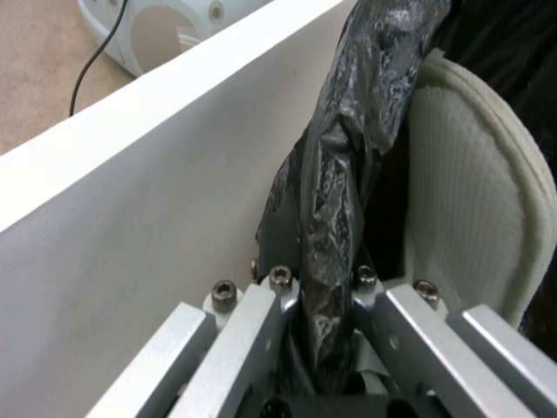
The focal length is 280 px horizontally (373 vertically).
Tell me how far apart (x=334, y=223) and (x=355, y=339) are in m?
0.032

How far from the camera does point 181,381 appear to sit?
0.232 ft

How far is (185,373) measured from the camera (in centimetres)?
7.2

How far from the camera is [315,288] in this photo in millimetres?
93

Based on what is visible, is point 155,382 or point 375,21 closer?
point 155,382

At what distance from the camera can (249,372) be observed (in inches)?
2.83

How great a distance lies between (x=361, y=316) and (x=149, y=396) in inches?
2.65

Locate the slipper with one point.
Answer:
(470,215)

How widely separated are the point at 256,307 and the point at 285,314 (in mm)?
15

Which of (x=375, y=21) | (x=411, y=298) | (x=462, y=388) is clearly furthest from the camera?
(x=375, y=21)

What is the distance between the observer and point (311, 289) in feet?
0.309

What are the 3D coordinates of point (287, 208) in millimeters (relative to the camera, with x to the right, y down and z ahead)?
(4, 0, 117)

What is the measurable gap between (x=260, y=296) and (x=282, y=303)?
12 mm

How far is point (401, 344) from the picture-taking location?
8.0cm

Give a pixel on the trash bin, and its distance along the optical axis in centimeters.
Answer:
(342, 173), 9.8 centimeters

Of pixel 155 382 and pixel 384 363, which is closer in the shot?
pixel 155 382

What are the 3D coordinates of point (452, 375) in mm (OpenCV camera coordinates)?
(39, 28, 63)

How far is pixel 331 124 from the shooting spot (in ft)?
0.329

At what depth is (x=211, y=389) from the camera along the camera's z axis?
0.206 ft
